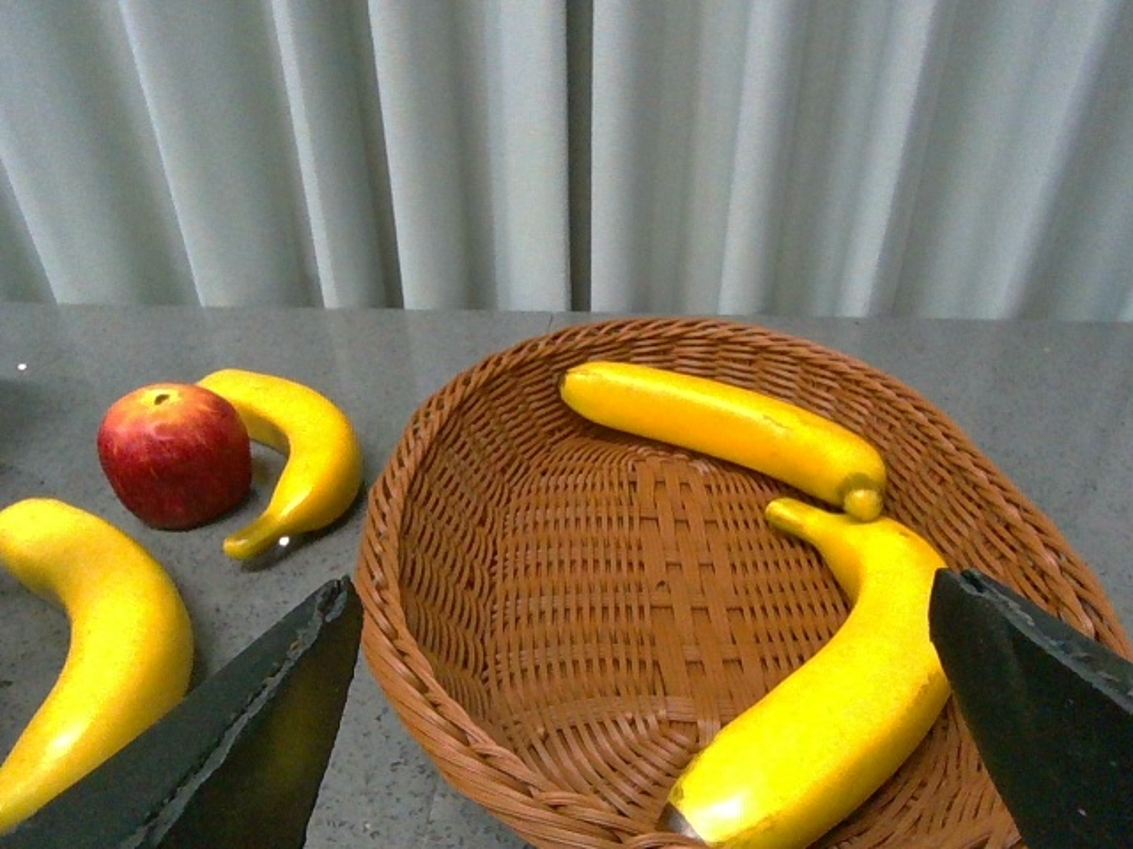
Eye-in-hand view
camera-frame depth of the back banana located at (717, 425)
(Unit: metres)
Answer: 0.37 metres
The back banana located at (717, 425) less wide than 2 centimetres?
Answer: No
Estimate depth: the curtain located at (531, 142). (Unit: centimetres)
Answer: 57 centimetres
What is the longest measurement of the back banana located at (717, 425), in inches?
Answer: 7 inches
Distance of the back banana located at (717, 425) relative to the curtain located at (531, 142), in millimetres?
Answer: 327 millimetres
